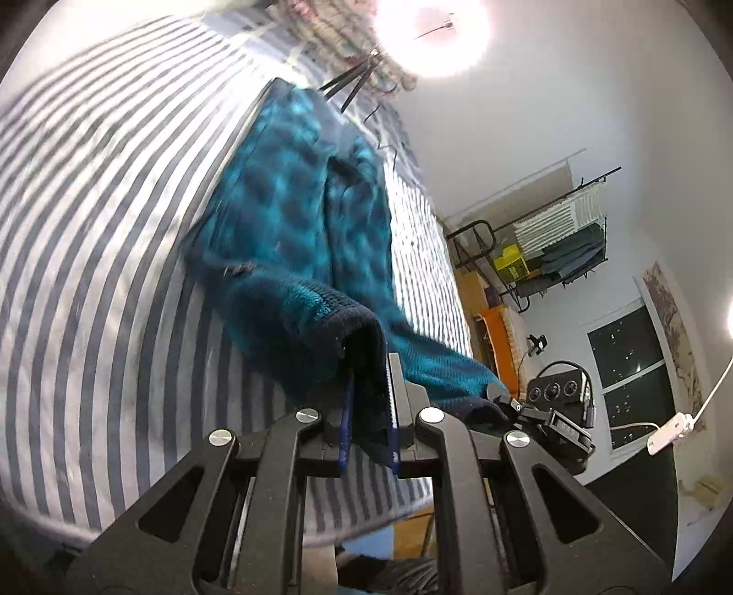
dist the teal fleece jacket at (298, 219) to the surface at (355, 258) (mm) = 84
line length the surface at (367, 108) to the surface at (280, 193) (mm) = 942
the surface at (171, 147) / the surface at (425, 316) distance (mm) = 491
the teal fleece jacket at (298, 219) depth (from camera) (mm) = 311
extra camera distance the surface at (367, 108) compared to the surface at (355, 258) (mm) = 643
